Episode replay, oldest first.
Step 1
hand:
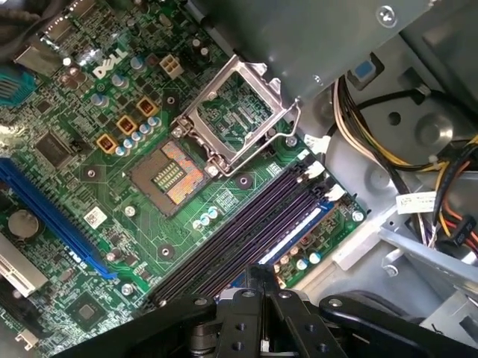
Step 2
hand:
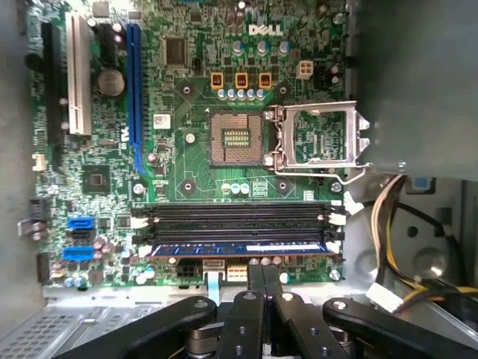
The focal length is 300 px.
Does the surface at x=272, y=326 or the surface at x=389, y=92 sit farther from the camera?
The surface at x=389, y=92 lies farther out.
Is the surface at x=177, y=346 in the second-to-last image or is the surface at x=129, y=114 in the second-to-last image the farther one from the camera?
The surface at x=129, y=114 in the second-to-last image is further away.
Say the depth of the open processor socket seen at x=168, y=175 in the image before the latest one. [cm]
Roughly 20.5 cm.
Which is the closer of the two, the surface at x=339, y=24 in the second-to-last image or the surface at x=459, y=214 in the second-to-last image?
The surface at x=339, y=24 in the second-to-last image.
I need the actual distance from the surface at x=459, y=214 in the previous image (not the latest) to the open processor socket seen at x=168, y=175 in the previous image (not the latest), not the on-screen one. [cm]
About 20.3 cm, straight-line.
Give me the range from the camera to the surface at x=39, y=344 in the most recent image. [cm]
Maybe 20.1 cm.
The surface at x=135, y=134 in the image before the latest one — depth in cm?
19.5 cm.
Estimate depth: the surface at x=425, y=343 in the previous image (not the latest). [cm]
Close to 7.9 cm.
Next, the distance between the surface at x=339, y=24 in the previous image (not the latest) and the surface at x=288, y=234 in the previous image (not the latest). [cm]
My estimate is 13.3 cm.
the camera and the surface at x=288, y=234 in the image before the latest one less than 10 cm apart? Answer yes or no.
no
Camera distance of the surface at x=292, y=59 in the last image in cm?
The camera is 23.5 cm from the surface at x=292, y=59 in the last image.
